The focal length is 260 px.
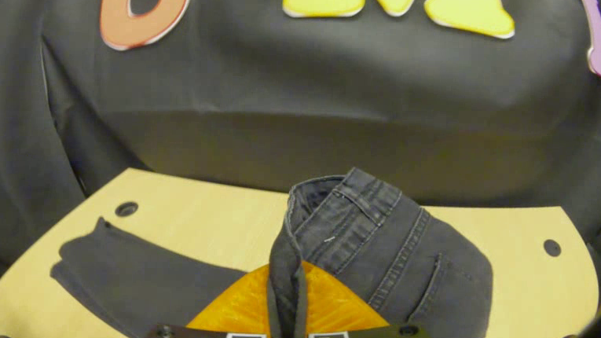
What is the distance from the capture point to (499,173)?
0.398 metres

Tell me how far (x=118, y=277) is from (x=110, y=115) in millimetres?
403

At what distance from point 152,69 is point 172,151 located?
0.206 m

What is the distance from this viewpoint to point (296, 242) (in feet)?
0.544

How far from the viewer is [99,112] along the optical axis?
429 millimetres

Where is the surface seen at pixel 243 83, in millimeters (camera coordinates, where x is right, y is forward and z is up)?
(-92, 386, 160)

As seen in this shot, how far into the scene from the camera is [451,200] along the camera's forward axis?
459 millimetres

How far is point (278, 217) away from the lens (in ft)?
1.445

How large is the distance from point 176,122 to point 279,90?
0.742 feet

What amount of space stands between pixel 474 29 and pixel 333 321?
17.56 inches

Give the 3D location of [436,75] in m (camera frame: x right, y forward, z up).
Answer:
(0.211, 0.322, 0.158)

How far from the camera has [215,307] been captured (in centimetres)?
8.5

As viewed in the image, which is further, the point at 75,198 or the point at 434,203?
the point at 75,198

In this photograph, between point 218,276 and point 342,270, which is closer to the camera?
point 342,270

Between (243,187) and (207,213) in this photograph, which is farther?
(243,187)

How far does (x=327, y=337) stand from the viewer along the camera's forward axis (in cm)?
6.4

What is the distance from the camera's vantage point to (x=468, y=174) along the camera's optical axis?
411mm
